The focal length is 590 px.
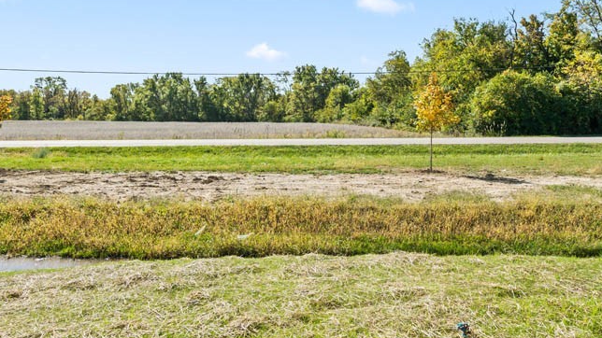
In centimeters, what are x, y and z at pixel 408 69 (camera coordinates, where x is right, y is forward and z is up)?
(1168, 6381, 1083)

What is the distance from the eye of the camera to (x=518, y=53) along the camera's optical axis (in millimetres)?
50805

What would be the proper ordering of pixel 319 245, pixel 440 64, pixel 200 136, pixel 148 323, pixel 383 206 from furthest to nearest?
pixel 440 64 → pixel 200 136 → pixel 383 206 → pixel 319 245 → pixel 148 323

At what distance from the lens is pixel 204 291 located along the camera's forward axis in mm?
5905

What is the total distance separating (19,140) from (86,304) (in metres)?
32.2

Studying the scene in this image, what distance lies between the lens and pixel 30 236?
1122cm

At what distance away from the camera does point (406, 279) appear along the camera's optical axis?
638 centimetres

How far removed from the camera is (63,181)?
17664mm

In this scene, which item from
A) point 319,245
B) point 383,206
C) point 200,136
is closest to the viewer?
point 319,245

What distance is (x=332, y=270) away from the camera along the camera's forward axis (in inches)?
274

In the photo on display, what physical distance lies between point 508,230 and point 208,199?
6.77 m

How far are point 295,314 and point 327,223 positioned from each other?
22.0 ft

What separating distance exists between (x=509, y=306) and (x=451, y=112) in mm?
17230

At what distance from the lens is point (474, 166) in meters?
21.3

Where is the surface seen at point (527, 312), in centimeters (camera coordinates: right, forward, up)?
(190, 513, -120)

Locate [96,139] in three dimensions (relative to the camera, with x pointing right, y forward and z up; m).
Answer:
(-12.55, 36.13, 1.83)

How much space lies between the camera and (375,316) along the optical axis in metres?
5.01

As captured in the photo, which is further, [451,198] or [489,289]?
[451,198]

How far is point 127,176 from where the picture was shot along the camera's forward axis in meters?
18.5

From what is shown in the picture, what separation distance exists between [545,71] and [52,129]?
143ft

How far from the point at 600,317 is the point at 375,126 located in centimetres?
5098

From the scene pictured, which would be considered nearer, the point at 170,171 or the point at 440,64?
the point at 170,171

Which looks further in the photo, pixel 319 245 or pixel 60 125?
pixel 60 125
